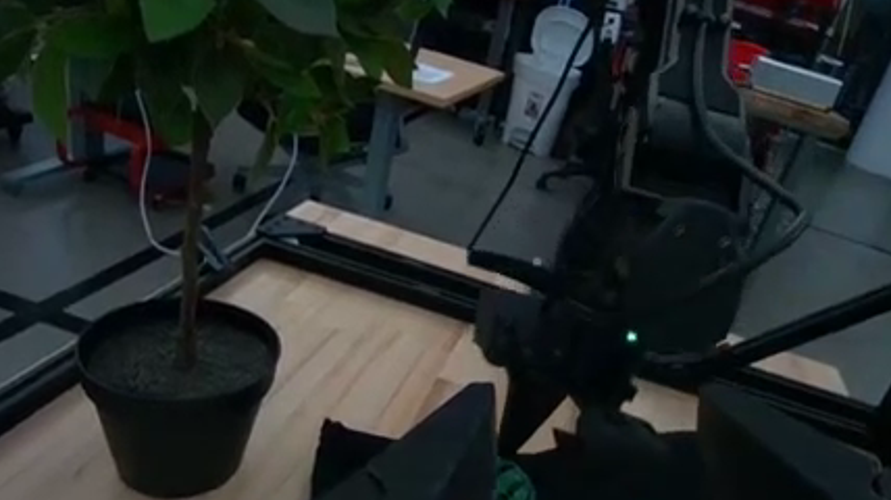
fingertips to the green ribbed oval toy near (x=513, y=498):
14.6 inches
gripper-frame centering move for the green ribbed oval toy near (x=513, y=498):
1.1 inches left; 8.9 inches down
